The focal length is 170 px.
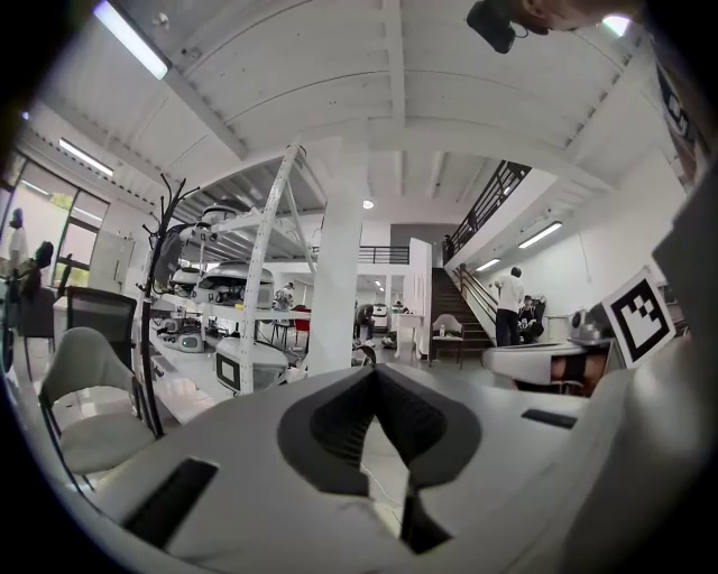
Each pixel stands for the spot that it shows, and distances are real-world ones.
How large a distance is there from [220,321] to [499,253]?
6558 mm

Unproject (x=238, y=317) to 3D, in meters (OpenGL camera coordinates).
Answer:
(-0.499, -0.134, -0.548)

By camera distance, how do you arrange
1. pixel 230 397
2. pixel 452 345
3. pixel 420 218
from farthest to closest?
pixel 420 218, pixel 452 345, pixel 230 397

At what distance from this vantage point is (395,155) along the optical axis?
4.44 metres

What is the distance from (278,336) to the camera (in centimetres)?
278.9

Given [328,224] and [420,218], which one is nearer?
[328,224]

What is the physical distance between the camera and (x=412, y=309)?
3378mm

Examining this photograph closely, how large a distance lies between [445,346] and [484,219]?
306.3 cm

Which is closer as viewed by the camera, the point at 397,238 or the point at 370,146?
the point at 370,146

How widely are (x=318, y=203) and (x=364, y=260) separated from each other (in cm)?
526.8

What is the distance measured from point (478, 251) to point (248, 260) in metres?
4.66

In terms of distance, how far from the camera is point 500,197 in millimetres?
2632

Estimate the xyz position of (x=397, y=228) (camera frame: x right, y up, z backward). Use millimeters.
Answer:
(1137, 2167, -6458)

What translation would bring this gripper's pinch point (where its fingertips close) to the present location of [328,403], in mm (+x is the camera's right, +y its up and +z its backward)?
(-25, 2, 48)

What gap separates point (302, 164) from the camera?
81.3 centimetres

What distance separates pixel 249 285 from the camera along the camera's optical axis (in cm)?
56.5

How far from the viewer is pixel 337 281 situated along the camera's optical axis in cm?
97.5

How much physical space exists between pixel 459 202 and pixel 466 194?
41.9 centimetres

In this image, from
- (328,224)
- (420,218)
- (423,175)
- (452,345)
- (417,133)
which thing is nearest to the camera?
(328,224)

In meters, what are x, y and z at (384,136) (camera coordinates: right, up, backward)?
(0.137, 1.318, -1.234)

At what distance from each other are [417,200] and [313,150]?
585.1 cm

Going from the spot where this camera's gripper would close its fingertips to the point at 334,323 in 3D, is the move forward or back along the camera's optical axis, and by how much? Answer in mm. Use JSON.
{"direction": "forward", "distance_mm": 824}

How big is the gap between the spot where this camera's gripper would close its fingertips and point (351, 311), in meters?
0.98

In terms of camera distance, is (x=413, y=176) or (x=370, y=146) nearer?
(x=370, y=146)

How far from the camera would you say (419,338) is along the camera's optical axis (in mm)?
2714

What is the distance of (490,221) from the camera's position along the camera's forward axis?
9.686ft

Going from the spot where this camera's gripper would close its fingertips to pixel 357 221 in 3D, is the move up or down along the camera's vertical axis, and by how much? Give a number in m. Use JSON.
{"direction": "up", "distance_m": 0.470}
